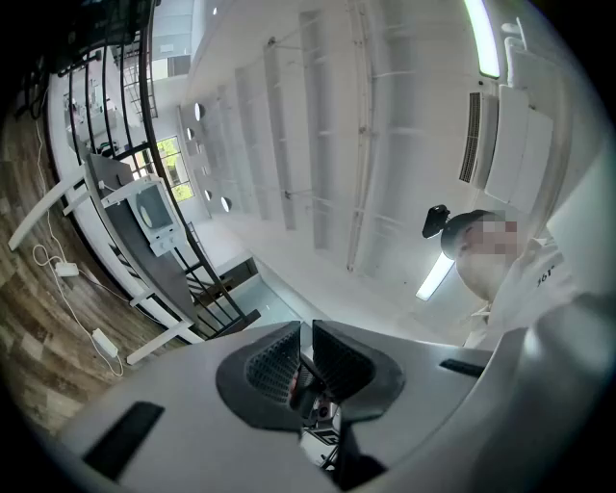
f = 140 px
Could you check which is nearer to the camera, the surface at (260, 238) or the surface at (193, 340)?

surface at (193, 340)

In this picture, how far from the camera is the surface at (303, 146), in cm? Roughly is fine.

301

If I drew a straight line from the surface at (265, 312) to the surface at (359, 324), how long would it be, in cm? Roughly is fine.

359

How far back from the lens is the surface at (408, 200), in cm? Roughly is fine.

200

At what distance from the camera does the surface at (359, 324) appear, in cm? Roughly is fine.

251

Give me the range from the camera to the surface at (285, 276). Use cm. Roughly is fine.

364

Work out how far the surface at (265, 312) is from the camera's viewpoint. Use cm. Roughly is fine.

494

